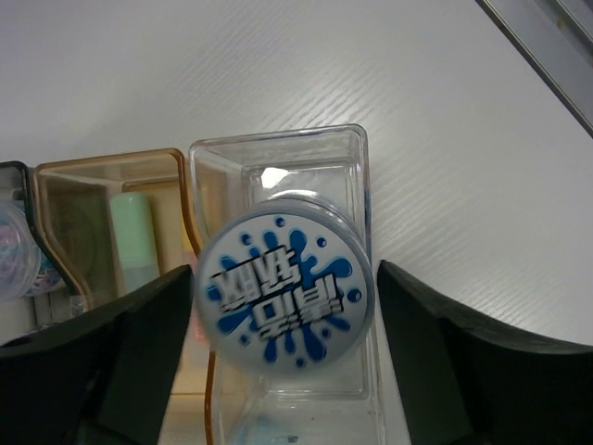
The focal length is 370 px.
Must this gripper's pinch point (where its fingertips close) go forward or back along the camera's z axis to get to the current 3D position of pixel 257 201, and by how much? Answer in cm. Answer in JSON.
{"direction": "forward", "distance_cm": 8.2}

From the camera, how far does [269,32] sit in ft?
0.743

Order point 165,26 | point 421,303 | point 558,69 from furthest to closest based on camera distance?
point 165,26
point 558,69
point 421,303

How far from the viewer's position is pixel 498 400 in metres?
0.062

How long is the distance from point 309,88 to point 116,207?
136 mm

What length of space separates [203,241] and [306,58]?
0.433 ft

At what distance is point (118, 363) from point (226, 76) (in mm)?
192

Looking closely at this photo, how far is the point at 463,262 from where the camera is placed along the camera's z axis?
21.7 centimetres

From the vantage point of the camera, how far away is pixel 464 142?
0.214 m

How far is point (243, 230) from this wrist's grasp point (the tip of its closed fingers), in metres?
0.033

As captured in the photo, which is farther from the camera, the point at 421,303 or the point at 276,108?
the point at 276,108

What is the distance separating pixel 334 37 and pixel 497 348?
208mm

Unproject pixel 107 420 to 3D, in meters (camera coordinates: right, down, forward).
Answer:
(-0.044, 0.045, 0.083)

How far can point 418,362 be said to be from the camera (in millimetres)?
103

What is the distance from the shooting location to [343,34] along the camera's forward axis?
221 millimetres

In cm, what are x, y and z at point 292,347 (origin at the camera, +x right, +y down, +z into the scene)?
(-0.2, 4.1, 12.4)

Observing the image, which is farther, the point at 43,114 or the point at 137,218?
the point at 43,114

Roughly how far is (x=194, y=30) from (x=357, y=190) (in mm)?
146

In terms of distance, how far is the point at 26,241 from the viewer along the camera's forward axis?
192mm

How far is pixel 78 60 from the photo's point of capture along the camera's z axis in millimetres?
243

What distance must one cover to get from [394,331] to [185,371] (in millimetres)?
164

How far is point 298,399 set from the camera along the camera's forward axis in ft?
0.762

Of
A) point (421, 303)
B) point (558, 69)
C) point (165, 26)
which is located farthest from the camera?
point (165, 26)

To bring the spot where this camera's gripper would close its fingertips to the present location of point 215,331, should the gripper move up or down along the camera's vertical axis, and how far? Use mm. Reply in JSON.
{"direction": "down", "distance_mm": 18}

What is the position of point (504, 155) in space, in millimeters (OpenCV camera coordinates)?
(121, -41, 212)

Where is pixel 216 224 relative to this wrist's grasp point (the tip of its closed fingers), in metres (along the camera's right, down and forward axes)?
(-0.036, -0.020, 0.037)

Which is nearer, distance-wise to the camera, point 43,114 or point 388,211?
point 388,211
